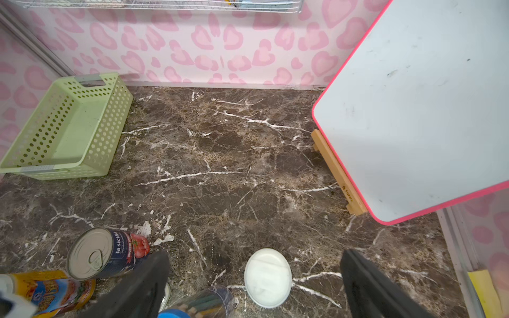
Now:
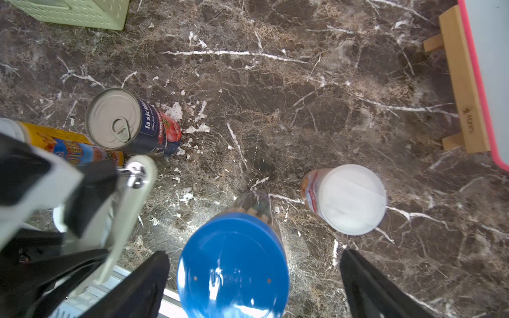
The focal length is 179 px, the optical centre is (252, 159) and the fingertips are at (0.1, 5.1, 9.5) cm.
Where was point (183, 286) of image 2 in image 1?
out of view
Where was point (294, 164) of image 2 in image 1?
[245, 252]
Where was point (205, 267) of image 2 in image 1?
out of view
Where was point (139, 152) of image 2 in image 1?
[110, 274]
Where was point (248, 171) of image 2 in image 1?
[207, 268]
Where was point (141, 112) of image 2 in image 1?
[113, 241]
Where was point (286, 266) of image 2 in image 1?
out of view
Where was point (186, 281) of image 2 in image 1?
out of view
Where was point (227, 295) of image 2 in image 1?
out of view
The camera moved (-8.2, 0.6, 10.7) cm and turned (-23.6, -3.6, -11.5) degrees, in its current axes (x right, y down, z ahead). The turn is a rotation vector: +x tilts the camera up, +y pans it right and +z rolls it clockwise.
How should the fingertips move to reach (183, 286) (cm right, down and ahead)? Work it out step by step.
In image 1: out of view, so can't triangulate
Depth by eye ~ 10.9 cm
Right of the camera ~ -4.2 cm
Down from the camera ~ 7.2 cm
Offset = (right, down, depth) - fingertips = (-4.2, 7.2, 10.9) - (0.1, 5.1, 9.5) = (-4.3, 2.1, 1.4) cm
Between the fingers? no
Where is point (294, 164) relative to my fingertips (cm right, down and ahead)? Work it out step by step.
In image 1: (245, 252)
Lens distortion: small
With the camera's turn undone = (245, 252) rotated by (23.6, 3.6, 11.5) degrees = (247, 170)
Disparity in x = 247 - 294 = -47 px
Pixels from centre = 247 - 252 = -5 px
Depth = (focal length * move right - pixels from centre * move ahead) / disparity = (179 * (-8.2) - (-5) * 10.7) / (-47) = (-1467.8 - (-53.5)) / (-47) = -1414.3 / (-47) = 30.1 cm
Right of the camera = (x - centre x) * depth / focal length = (294 - 252) * 30.1 / 179 = 7.1 cm
Down from the camera = (y - centre y) * depth / focal length = (164 - 159) * 30.1 / 179 = 0.8 cm
Offset = (right, down, depth) - fingertips = (7.1, 0.8, 30.1) - (0.1, 5.1, 9.5) = (7.0, -4.3, 20.6) cm
Between the fingers? no
